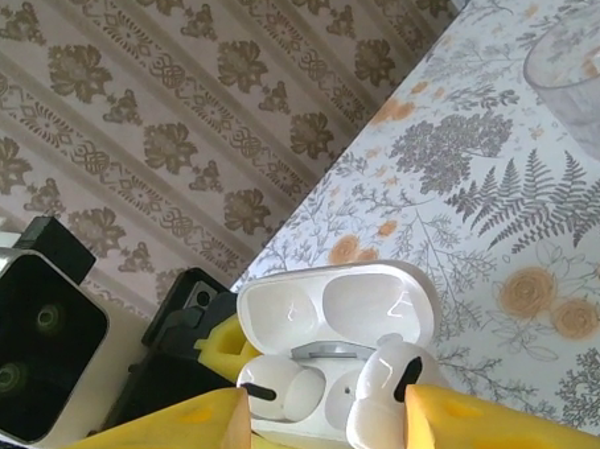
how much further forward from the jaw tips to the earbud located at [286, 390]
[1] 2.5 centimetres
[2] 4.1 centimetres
[1]
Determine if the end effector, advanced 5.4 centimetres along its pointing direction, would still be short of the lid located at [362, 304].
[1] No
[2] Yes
[1]
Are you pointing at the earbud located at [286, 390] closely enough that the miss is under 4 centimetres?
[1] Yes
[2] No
[1]
